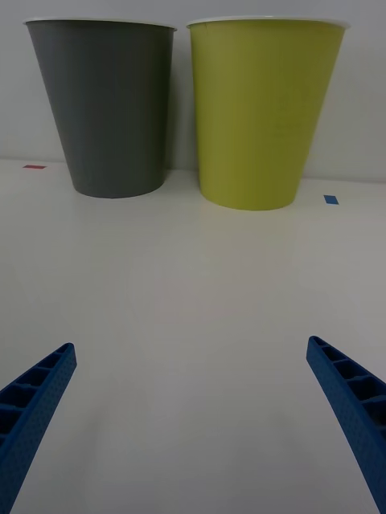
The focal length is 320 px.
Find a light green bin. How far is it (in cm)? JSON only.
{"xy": [262, 113], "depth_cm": 39.1}
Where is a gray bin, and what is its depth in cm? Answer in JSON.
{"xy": [108, 105], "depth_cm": 41.8}
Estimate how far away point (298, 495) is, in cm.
16.6
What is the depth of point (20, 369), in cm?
22.9
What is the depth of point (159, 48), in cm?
41.2
